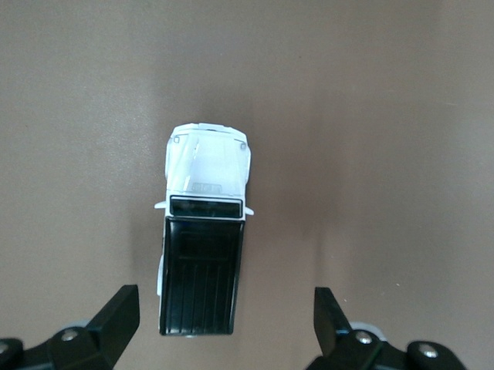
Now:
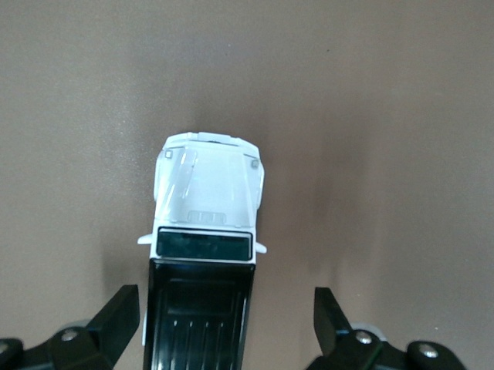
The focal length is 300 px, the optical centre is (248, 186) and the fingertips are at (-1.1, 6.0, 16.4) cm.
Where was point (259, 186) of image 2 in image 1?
[247, 165]
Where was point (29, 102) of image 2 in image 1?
[63, 102]
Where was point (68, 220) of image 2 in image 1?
[94, 196]
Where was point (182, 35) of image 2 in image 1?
[184, 47]
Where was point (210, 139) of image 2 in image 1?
[208, 128]
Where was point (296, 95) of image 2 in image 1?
[275, 93]
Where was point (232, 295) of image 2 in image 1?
[227, 244]
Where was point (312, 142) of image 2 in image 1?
[290, 131]
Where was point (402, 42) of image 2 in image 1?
[360, 49]
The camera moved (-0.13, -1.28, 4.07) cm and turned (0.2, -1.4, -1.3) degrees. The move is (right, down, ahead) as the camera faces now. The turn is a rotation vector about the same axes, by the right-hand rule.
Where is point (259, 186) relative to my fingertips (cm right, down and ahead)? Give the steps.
In image 1: (247, 165)
Lens distortion: small
Without the rotation = (247, 165) rotated by (-0.2, 1.4, 1.3) degrees = (255, 166)
Shift in y = 166 − 186 = -20 px
Pixels from centre = 166 − 186 = -20 px
Depth = (focal length × move down − pixels from centre × move ahead) / shift = (300 × (-1.28) − (-20) × 4.07) / (-20) = (-384 − (-81.4)) / (-20) = -302.6 / (-20) = 15.1 cm
Right of the camera = (x − centre x) × depth / focal length = (259 − 248) × 15.1 / 300 = 0.6 cm
Down from the camera = (y − centre y) × depth / focal length = (186 − 186) × 15.1 / 300 = 0.0 cm
From the fingertips = (right, down, depth) − fingertips = (0.6, 0.0, 15.1) − (-1.1, 6.0, 16.4) = (1.7, -6.0, -1.3) cm
Would the fingertips close on that exact spot? no
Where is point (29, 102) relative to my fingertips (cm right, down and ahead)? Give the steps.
In image 1: (63, 102)
Lens distortion: small
Without the rotation = (63, 102) rotated by (-0.2, 1.4, 1.3) degrees = (75, 100)
Shift in x = 75 − 29 = 46 px
Pixels from centre = 75 − 248 = -173 px
Depth = (focal length × move right − pixels from centre × move ahead) / shift = (300 × (-0.13) − (-173) × 4.07) / 46 = (-39 − (-704.11)) / 46 = 665.11 / 46 = 14.5 cm
Right of the camera = (x − centre x) × depth / focal length = (29 − 248) × 14.5 / 300 = -10.6 cm
Down from the camera = (y − centre y) × depth / focal length = (102 − 186) × 14.5 / 300 = -4.1 cm
From the fingertips = (right, down, depth) − fingertips = (-10.6, -4.1, 14.5) − (-1.1, 6.0, 16.4) = (-9.5, -10.1, -1.9) cm
Would the fingertips close on that exact spot? no
